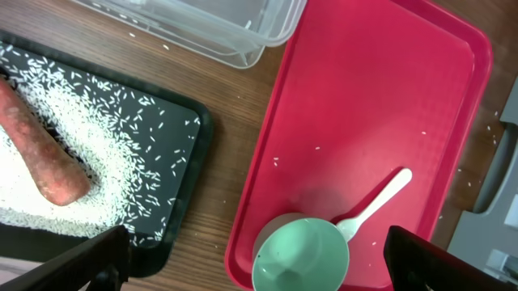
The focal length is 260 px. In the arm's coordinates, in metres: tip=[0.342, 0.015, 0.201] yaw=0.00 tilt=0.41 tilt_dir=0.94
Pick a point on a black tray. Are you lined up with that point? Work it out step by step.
Black tray: at (33, 245)
Going straight down, the gripper lands at: (212, 152)
Offset right in the image ~ -0.173 m
Offset up in the image ~ -0.083 m
Image right, in the arm's axes = (cos(yaw), sin(yaw)) = (cos(0.00), sin(0.00)) = (1.000, 0.000)
Image up, in the arm's axes = (-sin(yaw), cos(yaw)) = (0.000, 1.000)
Move = offset right * image right + offset up * image up = -0.173 * (1.000, 0.000) + (-0.083) * (0.000, 1.000) = (-0.173, -0.083) m
New position = tip + move = (0.342, 0.015) + (-0.173, -0.083) = (0.169, -0.068) m
Distance to move = sqrt((-0.173)**2 + (-0.083)**2) = 0.192 m
Lined up (within 0.02 m)? 0.192 >= 0.02, so no
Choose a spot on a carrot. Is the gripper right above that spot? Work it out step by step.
Carrot: at (60, 178)
Going straight down, the gripper lands at: (212, 152)
Offset right in the image ~ -0.137 m
Offset up in the image ~ -0.014 m
Image right, in the arm's axes = (cos(yaw), sin(yaw)) = (cos(0.00), sin(0.00)) = (1.000, 0.000)
Image up, in the arm's axes = (-sin(yaw), cos(yaw)) = (0.000, 1.000)
Move = offset right * image right + offset up * image up = -0.137 * (1.000, 0.000) + (-0.014) * (0.000, 1.000) = (-0.137, -0.014) m
New position = tip + move = (0.342, 0.015) + (-0.137, -0.014) = (0.205, 0.001) m
Distance to move = sqrt((-0.137)**2 + (-0.014)**2) = 0.138 m
Lined up (within 0.02 m)? 0.138 >= 0.02, so no
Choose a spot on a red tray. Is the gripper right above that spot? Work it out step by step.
Red tray: at (384, 75)
Going straight down, the gripper lands at: (212, 152)
Offset right in the image ~ 0.222 m
Offset up in the image ~ 0.095 m
Image right, in the arm's axes = (cos(yaw), sin(yaw)) = (cos(0.00), sin(0.00)) = (1.000, 0.000)
Image up, in the arm's axes = (-sin(yaw), cos(yaw)) = (0.000, 1.000)
Move = offset right * image right + offset up * image up = 0.222 * (1.000, 0.000) + 0.095 * (0.000, 1.000) = (0.222, 0.095) m
New position = tip + move = (0.342, 0.015) + (0.222, 0.095) = (0.564, 0.110) m
Distance to move = sqrt(0.222**2 + 0.095**2) = 0.241 m
Lined up (within 0.02 m)? 0.241 >= 0.02, so no
